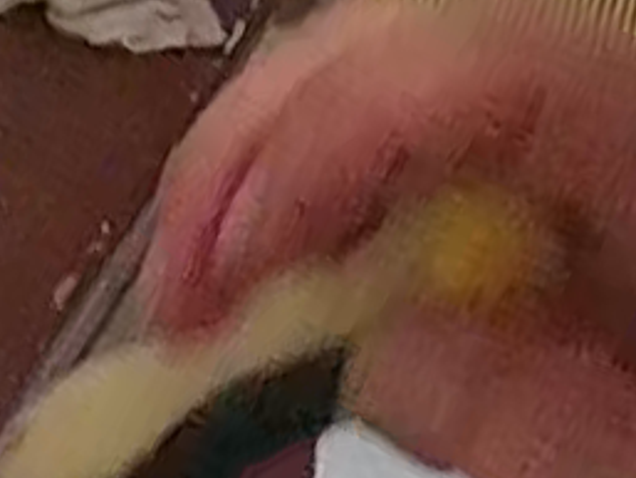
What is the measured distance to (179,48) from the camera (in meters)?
0.762

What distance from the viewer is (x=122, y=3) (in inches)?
30.09

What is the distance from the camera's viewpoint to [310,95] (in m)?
0.171

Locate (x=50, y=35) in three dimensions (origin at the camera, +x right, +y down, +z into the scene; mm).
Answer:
(-140, -107, 766)

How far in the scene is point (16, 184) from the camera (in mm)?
705

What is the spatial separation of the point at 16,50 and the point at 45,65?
0.068 ft

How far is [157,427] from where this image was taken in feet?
0.609

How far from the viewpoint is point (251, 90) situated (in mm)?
182

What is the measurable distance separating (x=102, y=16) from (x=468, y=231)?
1.993 ft

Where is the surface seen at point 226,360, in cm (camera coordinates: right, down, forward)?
(-1.1, 1.5, 18.3)

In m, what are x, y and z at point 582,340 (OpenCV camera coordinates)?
(0.032, 0.012, 0.184)

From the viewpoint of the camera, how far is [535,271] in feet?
0.597

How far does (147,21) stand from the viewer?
2.499 feet

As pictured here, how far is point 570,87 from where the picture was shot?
0.175m
